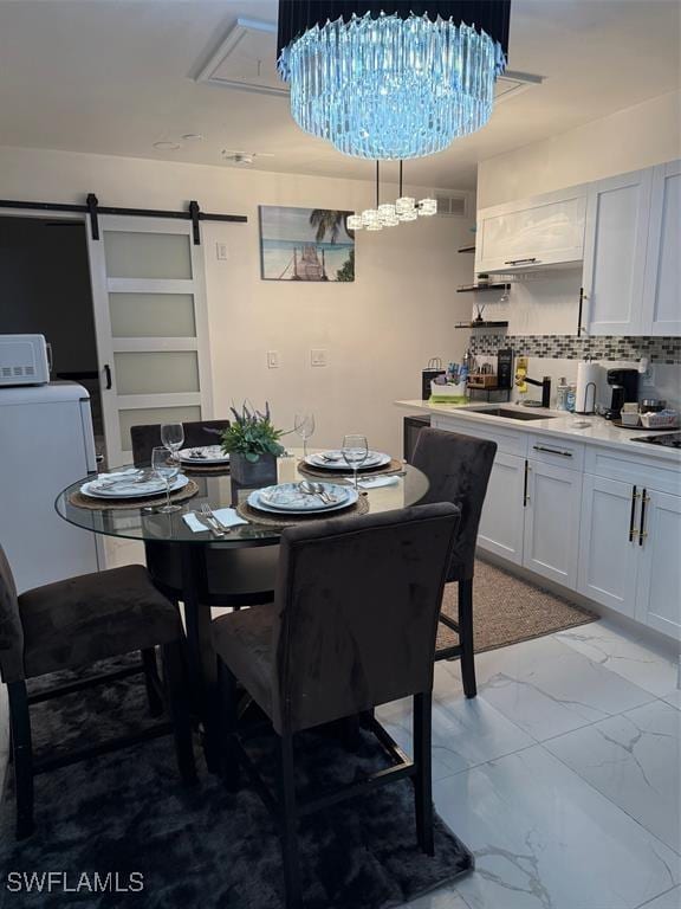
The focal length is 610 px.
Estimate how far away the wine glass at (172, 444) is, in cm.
213.5
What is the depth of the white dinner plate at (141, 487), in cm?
202.7
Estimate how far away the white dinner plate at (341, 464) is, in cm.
236.1
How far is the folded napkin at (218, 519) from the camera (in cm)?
174.6
